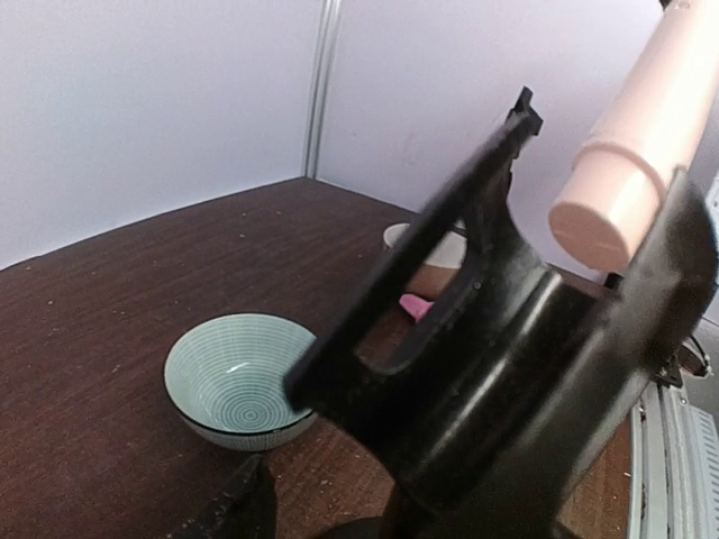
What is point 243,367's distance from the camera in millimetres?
267

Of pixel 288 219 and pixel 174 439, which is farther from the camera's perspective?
pixel 288 219

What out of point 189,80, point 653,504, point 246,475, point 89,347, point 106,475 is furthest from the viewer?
point 189,80

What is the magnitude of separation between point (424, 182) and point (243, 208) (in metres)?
0.37

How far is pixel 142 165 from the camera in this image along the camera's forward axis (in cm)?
51.2

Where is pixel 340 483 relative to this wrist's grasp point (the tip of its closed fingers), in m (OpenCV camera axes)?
(-0.020, 0.081, 0.132)

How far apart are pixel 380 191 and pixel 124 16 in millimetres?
613

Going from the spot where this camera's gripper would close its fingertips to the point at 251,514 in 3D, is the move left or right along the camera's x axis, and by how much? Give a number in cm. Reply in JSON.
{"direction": "left", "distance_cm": 2.8}

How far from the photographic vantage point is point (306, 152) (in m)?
0.85

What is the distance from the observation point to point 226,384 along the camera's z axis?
9.99 inches

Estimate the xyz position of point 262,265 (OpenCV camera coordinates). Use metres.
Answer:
(-0.132, -0.019, 0.455)

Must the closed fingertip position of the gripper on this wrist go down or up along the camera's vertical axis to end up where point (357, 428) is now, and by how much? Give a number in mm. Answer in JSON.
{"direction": "up", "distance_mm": 29}

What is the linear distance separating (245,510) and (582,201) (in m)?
0.10

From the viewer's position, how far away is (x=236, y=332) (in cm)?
26.6

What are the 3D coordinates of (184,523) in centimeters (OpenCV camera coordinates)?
(-11.0, 14.5, 17.5)

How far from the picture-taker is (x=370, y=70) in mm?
731

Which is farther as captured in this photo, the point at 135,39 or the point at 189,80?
the point at 189,80

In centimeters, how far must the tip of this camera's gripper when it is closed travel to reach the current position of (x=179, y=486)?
17.8

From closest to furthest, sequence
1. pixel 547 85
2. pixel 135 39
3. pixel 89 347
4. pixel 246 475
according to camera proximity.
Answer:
1. pixel 246 475
2. pixel 89 347
3. pixel 135 39
4. pixel 547 85

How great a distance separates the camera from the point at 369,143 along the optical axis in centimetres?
79.2

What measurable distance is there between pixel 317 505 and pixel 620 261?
216mm

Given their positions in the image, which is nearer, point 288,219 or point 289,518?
point 289,518

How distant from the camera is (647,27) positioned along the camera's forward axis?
42.9 cm

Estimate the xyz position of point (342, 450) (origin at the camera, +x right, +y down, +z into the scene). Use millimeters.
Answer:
(-19, 120, 248)

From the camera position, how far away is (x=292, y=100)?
0.75m

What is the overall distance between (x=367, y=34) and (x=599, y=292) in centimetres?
69.2

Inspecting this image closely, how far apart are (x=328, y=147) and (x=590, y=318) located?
0.86 m
